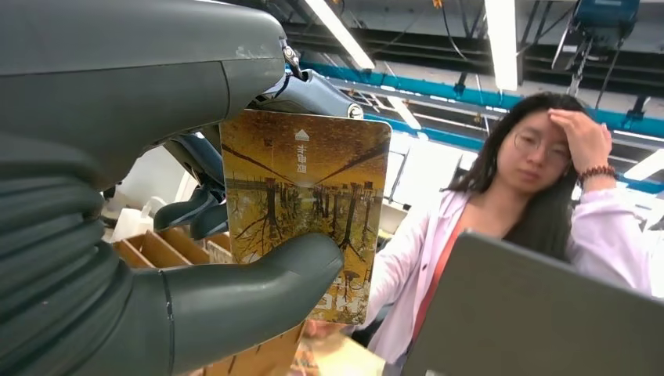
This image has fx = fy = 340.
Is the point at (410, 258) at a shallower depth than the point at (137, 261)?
No.
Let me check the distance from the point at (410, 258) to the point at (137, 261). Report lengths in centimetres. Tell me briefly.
The distance from the point at (410, 258) to the point at (137, 261) is 59.7 cm.
